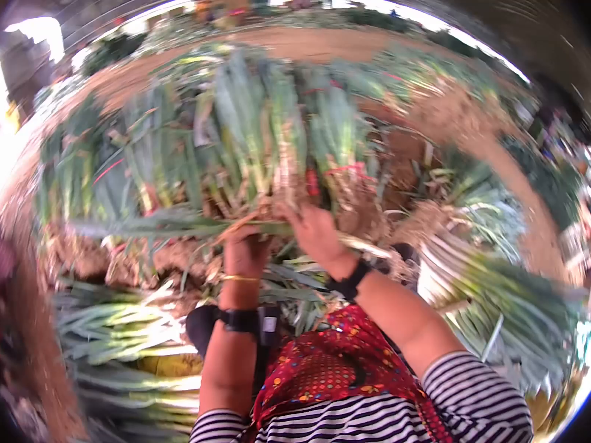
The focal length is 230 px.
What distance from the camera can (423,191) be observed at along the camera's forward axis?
1.228 m

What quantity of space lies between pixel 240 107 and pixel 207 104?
266 millimetres

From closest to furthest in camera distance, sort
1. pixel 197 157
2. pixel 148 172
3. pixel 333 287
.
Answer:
pixel 333 287
pixel 148 172
pixel 197 157

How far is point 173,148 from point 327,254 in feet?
2.771

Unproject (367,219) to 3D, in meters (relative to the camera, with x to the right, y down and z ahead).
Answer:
(0.317, -0.008, 0.959)

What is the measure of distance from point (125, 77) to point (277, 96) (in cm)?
250.8

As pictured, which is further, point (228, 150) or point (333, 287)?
point (228, 150)

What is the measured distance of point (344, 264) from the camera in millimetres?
336

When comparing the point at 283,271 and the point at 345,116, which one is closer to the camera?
the point at 283,271

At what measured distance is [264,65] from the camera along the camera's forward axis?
2.910ft

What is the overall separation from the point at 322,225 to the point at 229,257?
0.156 metres

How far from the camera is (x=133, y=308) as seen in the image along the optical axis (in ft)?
2.373

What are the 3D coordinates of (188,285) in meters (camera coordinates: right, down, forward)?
(-0.431, 0.264, 0.819)

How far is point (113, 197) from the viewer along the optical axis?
74.9 centimetres

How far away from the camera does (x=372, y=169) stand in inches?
45.04

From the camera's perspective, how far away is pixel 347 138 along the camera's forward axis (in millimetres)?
915

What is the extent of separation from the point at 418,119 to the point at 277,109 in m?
1.345

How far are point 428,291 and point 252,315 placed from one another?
0.636m

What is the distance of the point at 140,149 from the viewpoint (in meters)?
0.784

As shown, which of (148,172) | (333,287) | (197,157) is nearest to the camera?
(333,287)

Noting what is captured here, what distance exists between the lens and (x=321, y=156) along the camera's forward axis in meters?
0.923

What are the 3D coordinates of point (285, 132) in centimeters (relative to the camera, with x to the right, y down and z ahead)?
(-3.8, -35.0, 84.8)
